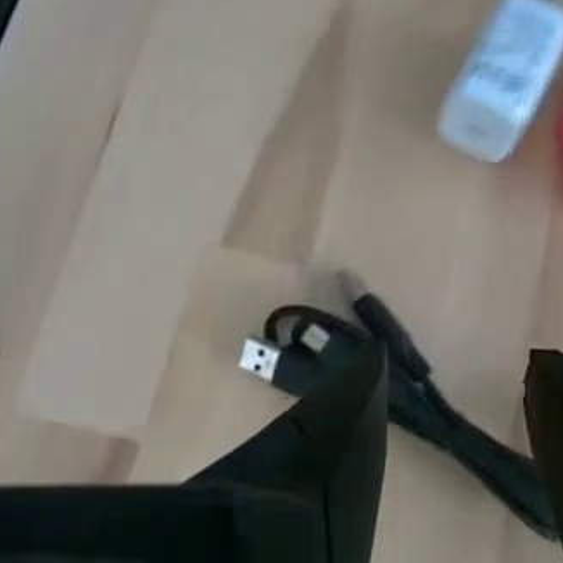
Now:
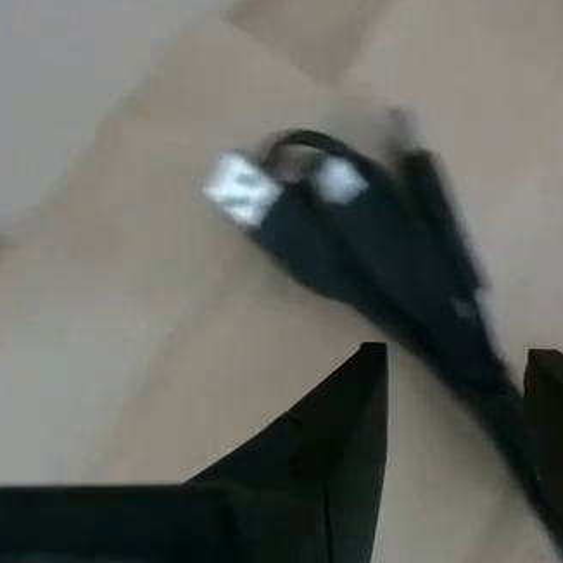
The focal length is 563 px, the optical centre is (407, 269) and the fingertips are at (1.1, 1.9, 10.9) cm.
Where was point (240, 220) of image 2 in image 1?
[262, 376]
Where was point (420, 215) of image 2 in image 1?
[374, 335]
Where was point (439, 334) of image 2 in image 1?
[407, 407]
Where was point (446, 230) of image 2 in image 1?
[396, 341]
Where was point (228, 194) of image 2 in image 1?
[254, 363]
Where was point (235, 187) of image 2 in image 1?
[256, 358]
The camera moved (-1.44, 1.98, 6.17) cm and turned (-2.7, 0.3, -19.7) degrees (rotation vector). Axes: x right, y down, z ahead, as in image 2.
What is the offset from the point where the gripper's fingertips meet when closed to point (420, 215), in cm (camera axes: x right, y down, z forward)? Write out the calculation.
Match in image 1: (374, 335)
Lens distortion: small
Corrected for the turn = (374, 335) rotated by (2.7, -0.3, 19.7) degrees = (355, 293)
Parallax in y = 293 - 215 = 78 px
Pixels from centre = 293 - 269 = 24 px
Depth = (focal length · move down - pixels from centre · move ahead) / parallax = (563 · 1.98 - 24 · 6.17) / 78 = (1114.74 - 148.08) / 78 = 966.66 / 78 = 12.4 cm
Right of the camera = (x - centre x) · depth / focal length = (420 - 407) · 12.4 / 563 = 0.3 cm
Down from the camera = (y - centre y) · depth / focal length = (215 - 269) · 12.4 / 563 = -1.2 cm
Offset = (right, down, depth) - fingertips = (0.3, -1.2, 12.4) - (1.1, 1.9, 10.9) = (-0.8, -3.1, 1.5) cm
Is that point where the fingertips would close? no
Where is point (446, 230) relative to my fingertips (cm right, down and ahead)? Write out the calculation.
Match in image 1: (396, 341)
Lens distortion: small
Corrected for the turn = (396, 341) rotated by (2.7, -0.3, 19.7) degrees = (374, 306)
Parallax in y = 306 - 230 = 76 px
Pixels from centre = 306 - 269 = 37 px
Depth = (focal length · move down - pixels from centre · move ahead) / parallax = (563 · 1.98 - 37 · 6.17) / 76 = (1114.74 - 228.29) / 76 = 886.45 / 76 = 11.7 cm
Right of the camera = (x - centre x) · depth / focal length = (446 - 407) · 11.7 / 563 = 0.8 cm
Down from the camera = (y - centre y) · depth / focal length = (230 - 269) · 11.7 / 563 = -0.8 cm
Offset = (right, down, depth) - fingertips = (0.8, -0.8, 11.7) - (1.1, 1.9, 10.9) = (-0.3, -2.7, 0.8) cm
Is that point where the fingertips would close? no
